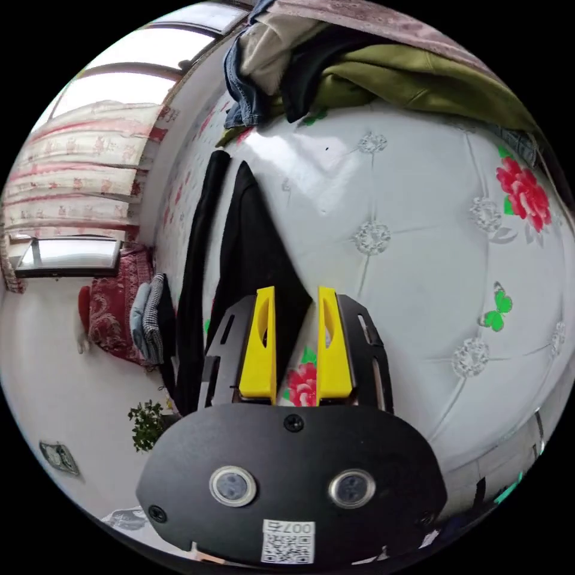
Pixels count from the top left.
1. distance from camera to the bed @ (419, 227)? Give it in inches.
4.5
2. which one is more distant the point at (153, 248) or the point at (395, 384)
point at (153, 248)
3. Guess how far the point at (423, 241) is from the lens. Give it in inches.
4.4
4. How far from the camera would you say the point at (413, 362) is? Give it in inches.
4.6
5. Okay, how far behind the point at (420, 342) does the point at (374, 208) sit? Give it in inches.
1.0
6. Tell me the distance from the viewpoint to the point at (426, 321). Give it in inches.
4.4
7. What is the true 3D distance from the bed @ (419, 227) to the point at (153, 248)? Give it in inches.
80.8
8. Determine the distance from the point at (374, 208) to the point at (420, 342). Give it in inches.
5.1
